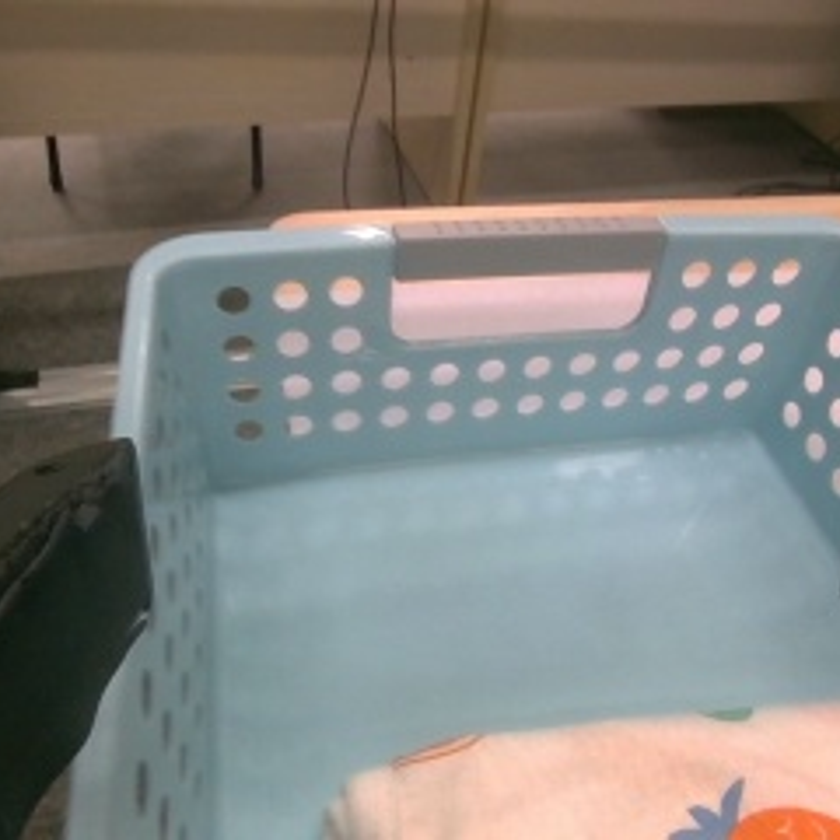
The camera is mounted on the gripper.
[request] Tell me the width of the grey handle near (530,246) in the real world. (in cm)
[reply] The real width of the grey handle near (530,246) is roughly 1.5 centimeters.
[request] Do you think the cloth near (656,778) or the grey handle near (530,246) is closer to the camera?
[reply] From the camera's viewpoint, the closer of the cloth near (656,778) and the grey handle near (530,246) is the cloth.
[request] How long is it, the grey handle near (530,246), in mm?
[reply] End to end, the grey handle near (530,246) spans about 78 millimeters.
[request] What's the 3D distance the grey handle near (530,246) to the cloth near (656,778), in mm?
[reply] From the grey handle near (530,246) to the cloth near (656,778) it is 138 millimeters.
